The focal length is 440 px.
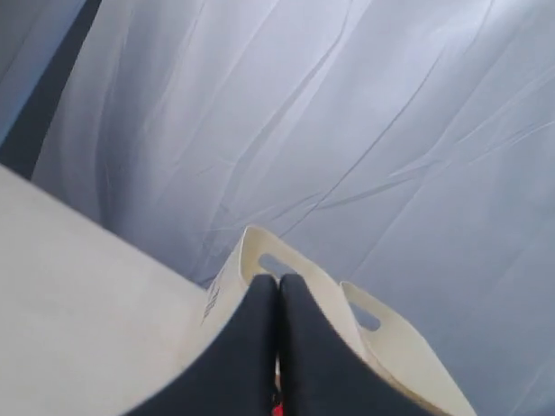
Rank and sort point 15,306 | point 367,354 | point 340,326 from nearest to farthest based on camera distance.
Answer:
point 15,306
point 367,354
point 340,326

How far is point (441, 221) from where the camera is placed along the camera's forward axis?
863 millimetres

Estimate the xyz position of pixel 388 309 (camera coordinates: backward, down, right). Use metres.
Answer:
(-0.772, 0.173, 0.190)

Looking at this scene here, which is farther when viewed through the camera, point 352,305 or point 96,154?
point 96,154

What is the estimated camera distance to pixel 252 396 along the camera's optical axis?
0.066 metres

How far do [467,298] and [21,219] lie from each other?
0.802 meters

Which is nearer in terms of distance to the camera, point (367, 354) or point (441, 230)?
point (367, 354)

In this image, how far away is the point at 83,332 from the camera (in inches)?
19.28

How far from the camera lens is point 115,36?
818mm

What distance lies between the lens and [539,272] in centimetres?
87.5

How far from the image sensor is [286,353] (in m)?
0.091

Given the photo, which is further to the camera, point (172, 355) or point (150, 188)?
point (150, 188)

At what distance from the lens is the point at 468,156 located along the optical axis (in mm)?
819

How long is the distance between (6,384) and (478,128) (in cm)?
77.9

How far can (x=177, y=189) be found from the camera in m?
0.860

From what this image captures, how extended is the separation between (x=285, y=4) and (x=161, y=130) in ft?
1.046

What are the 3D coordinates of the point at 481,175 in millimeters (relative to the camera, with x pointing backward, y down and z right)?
(-830, -62, 379)

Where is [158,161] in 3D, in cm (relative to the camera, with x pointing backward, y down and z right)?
(-85.3, -9.0, -23.1)

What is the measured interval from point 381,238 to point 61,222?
22.30 inches

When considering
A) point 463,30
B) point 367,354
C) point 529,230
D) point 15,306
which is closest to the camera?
point 15,306

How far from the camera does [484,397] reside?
3.170 ft

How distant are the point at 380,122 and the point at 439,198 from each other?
18.7cm

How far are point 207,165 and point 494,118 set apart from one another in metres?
0.526
